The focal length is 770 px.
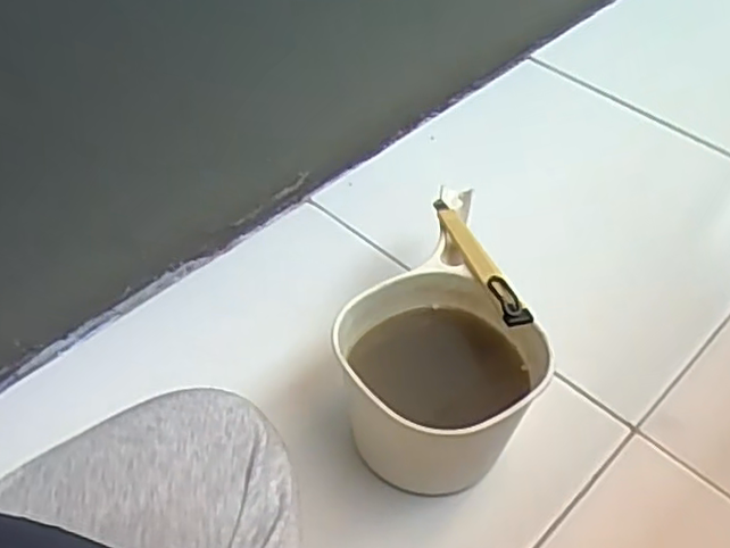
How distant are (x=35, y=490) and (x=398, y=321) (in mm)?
297

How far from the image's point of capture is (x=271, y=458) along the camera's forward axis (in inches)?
19.17

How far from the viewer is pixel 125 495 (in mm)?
428

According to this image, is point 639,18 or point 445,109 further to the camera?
point 639,18

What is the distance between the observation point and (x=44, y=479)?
1.460 feet

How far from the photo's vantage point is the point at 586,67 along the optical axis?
1227 millimetres

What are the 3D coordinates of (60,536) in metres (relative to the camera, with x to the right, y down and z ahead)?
(-0.154, 0.133, 0.388)

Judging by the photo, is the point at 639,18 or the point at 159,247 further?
the point at 639,18

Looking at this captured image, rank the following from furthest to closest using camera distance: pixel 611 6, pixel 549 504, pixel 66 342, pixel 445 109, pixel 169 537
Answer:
pixel 611 6
pixel 445 109
pixel 66 342
pixel 549 504
pixel 169 537

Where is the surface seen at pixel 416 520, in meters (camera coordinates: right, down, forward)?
(0.040, 0.190, 0.591)

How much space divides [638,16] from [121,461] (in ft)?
3.46

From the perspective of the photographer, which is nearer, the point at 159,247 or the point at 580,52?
the point at 159,247

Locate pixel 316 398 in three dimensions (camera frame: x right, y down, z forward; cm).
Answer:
(-4.2, 10.8, 66.5)

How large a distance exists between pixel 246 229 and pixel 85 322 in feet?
0.60

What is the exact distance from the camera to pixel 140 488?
0.43m

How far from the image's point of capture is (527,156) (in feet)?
3.23

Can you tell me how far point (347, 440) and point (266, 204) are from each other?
275 millimetres

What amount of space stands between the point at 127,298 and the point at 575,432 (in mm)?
412

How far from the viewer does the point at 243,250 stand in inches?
30.37

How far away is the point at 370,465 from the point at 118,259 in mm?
281

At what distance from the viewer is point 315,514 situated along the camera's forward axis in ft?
1.97

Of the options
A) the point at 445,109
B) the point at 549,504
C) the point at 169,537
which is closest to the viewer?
the point at 169,537

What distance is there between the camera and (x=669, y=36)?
1214 mm
